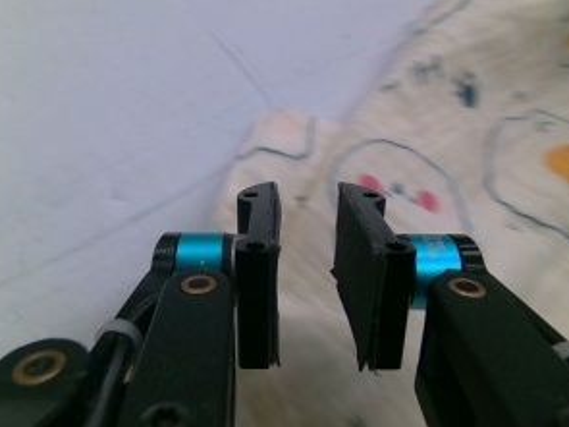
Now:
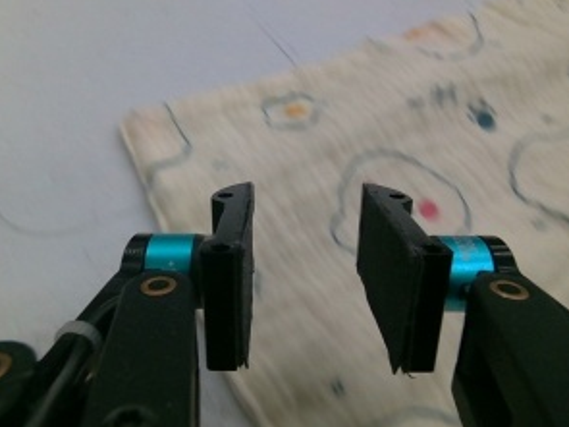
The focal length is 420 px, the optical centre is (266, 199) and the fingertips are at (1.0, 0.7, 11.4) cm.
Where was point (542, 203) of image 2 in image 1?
[511, 195]
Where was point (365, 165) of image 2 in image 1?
[352, 157]
